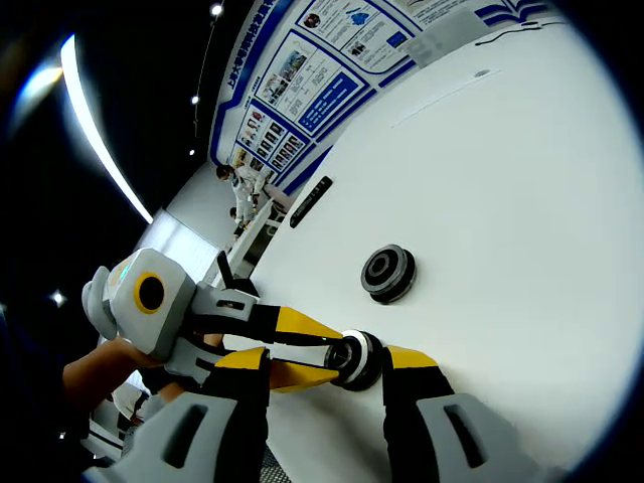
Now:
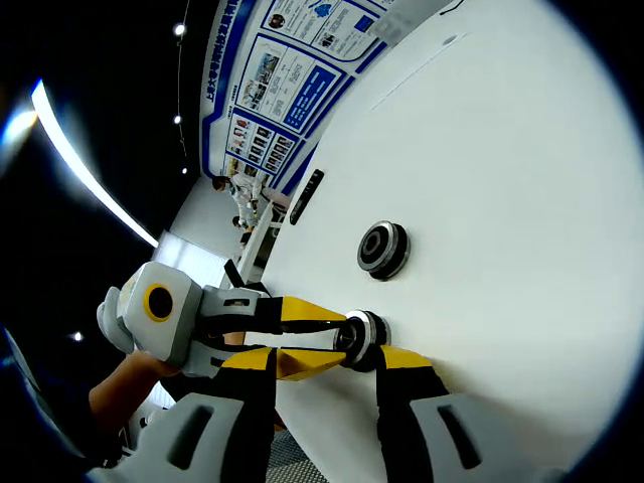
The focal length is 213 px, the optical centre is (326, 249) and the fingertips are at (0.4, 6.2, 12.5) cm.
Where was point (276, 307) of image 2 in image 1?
[271, 316]
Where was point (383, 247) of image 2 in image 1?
[391, 271]
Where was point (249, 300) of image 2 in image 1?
[244, 304]
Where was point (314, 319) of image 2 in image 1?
[310, 334]
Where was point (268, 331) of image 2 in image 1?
[258, 338]
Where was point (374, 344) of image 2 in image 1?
[369, 365]
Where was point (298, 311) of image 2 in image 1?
[294, 323]
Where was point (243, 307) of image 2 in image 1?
[236, 310]
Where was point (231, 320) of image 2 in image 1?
[222, 321]
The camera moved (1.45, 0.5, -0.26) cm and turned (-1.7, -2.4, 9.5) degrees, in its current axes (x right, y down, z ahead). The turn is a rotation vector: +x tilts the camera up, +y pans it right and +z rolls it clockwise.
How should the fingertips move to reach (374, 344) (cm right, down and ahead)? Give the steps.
Same point in image 1: (369, 365)
Lens distortion: too large to triangulate
Estimated depth ≈ 12.1 cm
Right of the camera ≈ 3.0 cm
Down from the camera ≈ 5.9 cm
From the fingertips = (right, down, depth) − fingertips = (3.0, 5.9, 12.1) − (0.4, 6.2, 12.5) = (2.6, -0.3, -0.4) cm
Would closing now pinch that exact spot? maybe
